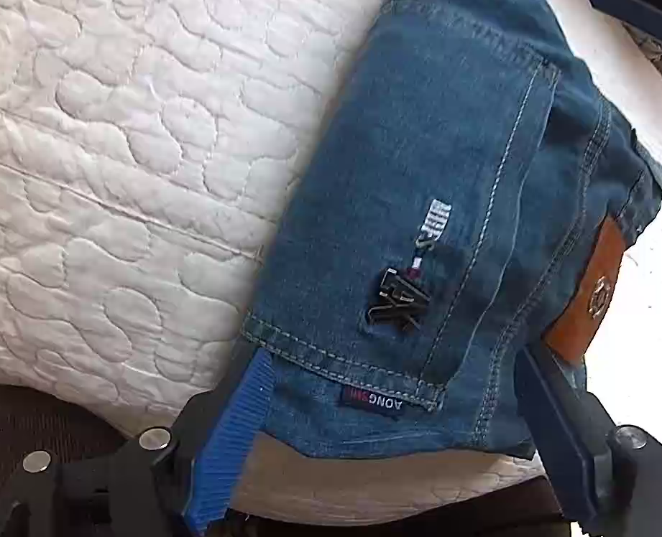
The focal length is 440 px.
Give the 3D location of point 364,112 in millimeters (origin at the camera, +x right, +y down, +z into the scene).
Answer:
(11, -55, 150)

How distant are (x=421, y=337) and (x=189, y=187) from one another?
0.097 m

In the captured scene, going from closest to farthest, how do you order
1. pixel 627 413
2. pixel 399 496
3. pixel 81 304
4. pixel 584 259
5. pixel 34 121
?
pixel 34 121 < pixel 81 304 < pixel 584 259 < pixel 399 496 < pixel 627 413

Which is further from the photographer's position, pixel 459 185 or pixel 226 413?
pixel 459 185

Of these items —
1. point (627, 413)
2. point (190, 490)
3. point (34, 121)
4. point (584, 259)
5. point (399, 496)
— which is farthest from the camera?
point (627, 413)

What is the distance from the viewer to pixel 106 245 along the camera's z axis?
0.454 ft

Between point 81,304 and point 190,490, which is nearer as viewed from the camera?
point 190,490

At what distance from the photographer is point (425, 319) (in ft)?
0.498

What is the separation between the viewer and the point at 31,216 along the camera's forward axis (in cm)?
12.4

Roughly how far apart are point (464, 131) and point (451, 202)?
0.094 feet

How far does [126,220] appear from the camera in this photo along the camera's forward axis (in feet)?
0.461

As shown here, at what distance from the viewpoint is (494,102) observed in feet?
0.518

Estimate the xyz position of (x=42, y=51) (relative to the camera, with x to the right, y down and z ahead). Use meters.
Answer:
(-0.104, -0.070, 0.115)

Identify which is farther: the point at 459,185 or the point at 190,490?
the point at 459,185

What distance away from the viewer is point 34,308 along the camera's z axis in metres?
0.131

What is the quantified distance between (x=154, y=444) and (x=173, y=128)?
10.9 centimetres

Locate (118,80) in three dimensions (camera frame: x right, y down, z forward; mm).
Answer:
(-76, -63, 132)

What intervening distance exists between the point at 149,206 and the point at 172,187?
0.034 ft

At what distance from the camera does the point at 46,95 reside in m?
0.119

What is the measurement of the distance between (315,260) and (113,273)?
0.235 feet

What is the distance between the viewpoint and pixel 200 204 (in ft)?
0.499

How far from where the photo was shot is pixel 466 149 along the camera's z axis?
0.153 m

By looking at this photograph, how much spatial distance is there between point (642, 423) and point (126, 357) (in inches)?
18.28
